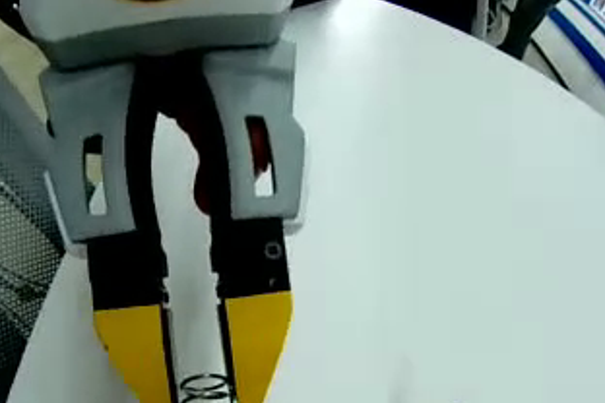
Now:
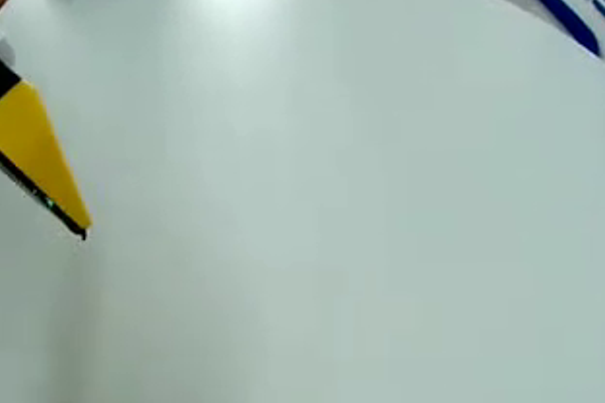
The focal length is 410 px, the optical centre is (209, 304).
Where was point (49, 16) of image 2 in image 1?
hidden
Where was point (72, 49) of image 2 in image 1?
hidden
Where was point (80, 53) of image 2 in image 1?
hidden
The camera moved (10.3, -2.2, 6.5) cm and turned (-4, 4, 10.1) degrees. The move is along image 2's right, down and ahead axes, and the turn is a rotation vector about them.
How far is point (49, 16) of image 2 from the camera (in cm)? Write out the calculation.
In image 1: hidden, so can't triangulate
Estimated depth ≈ 27.6 cm
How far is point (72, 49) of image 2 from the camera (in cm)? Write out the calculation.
In image 1: hidden, so can't triangulate
Estimated depth ≈ 25.4 cm
